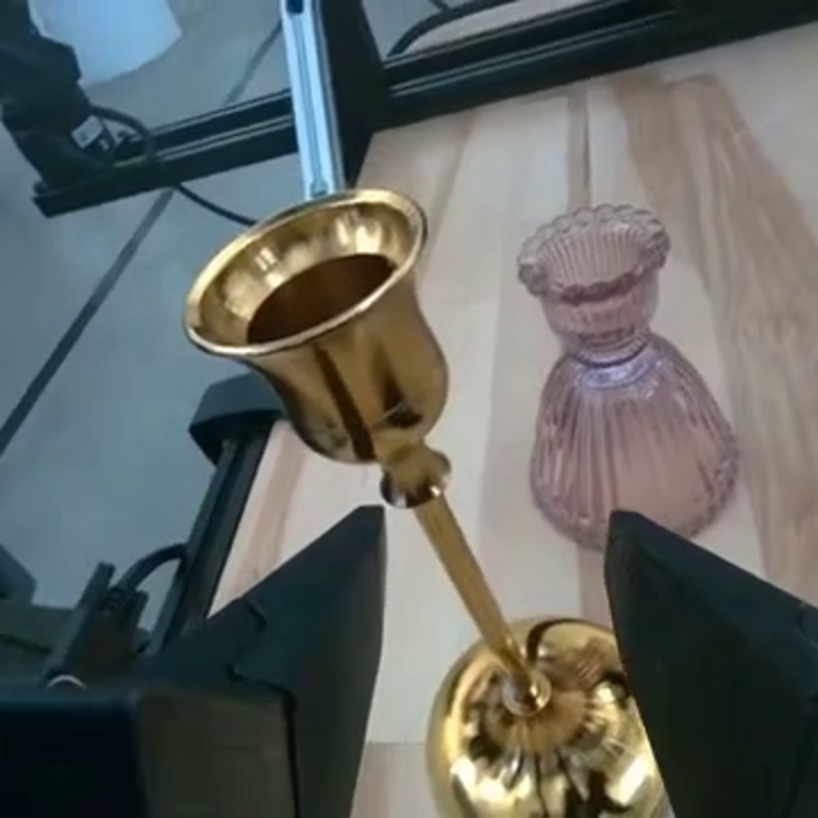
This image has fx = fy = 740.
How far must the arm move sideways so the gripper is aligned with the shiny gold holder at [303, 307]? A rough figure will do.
Left by 3cm
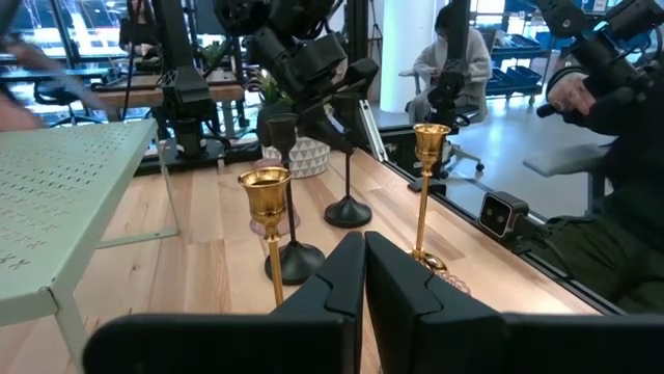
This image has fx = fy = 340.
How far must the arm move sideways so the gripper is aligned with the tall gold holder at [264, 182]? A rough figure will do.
Left by 5cm
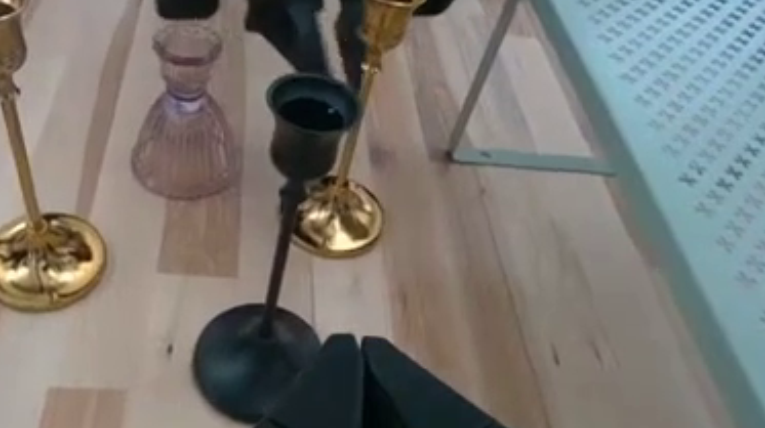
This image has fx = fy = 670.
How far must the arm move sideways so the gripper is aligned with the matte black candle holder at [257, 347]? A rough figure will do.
Left by 3cm
